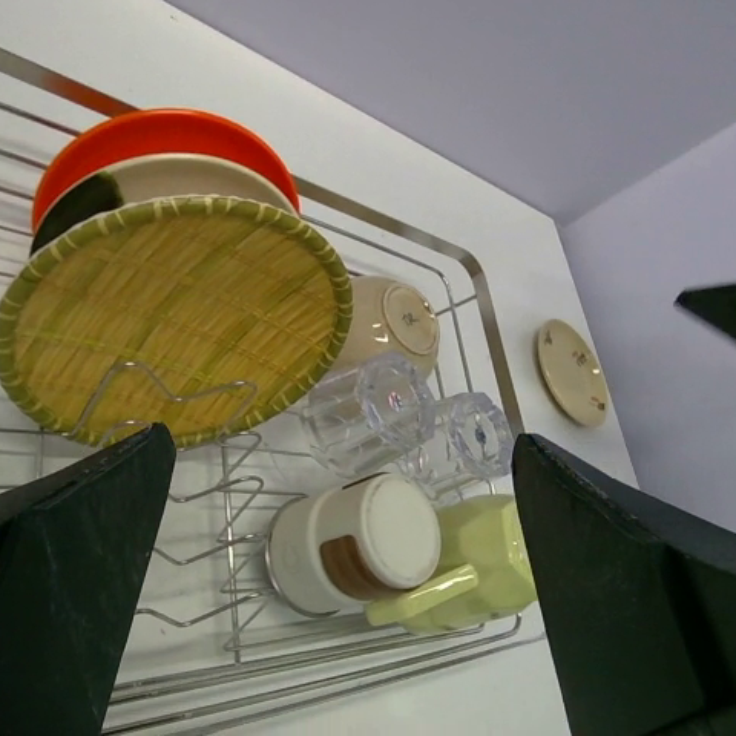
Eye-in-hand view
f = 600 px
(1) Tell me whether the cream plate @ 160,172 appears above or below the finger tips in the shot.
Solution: above
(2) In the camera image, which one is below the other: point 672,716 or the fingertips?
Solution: point 672,716
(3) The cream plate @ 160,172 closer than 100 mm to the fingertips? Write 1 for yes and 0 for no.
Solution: 0
